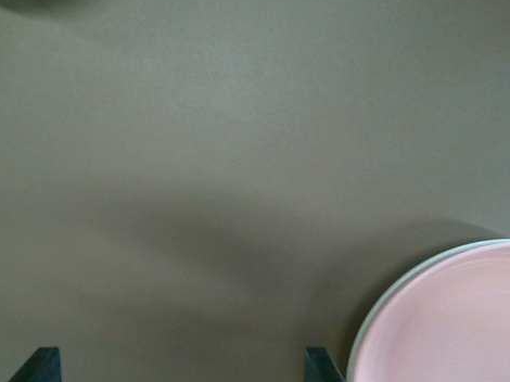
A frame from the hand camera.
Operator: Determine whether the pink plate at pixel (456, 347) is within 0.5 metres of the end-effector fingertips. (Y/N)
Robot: Y.
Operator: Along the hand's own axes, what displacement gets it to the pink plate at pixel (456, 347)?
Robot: 0.181 metres to the right, 0.052 metres down and 0.121 metres forward.
